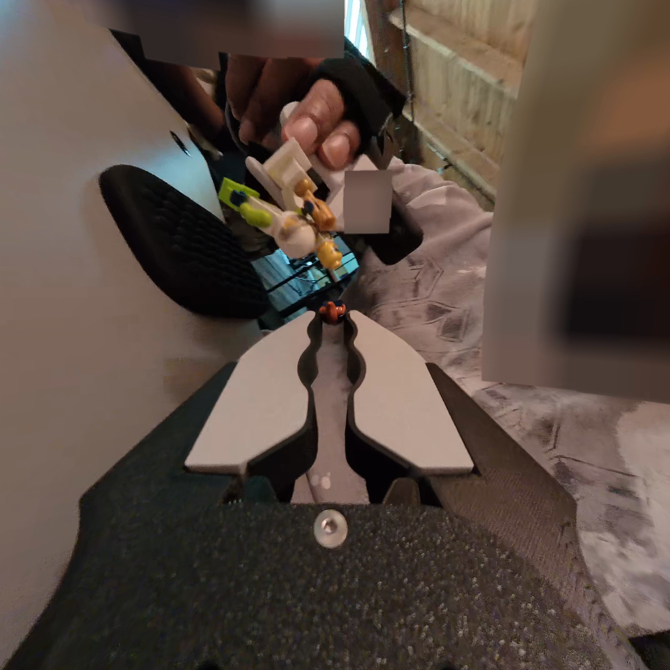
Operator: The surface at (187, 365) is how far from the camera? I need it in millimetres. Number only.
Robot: 177
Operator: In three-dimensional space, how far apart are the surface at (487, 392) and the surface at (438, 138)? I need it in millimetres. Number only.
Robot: 5494
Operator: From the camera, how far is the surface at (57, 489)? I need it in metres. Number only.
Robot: 0.091
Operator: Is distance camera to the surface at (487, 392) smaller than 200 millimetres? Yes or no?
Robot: No
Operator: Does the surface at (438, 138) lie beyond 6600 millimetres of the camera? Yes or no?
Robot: No
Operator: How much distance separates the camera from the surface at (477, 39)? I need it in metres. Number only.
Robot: 3.231
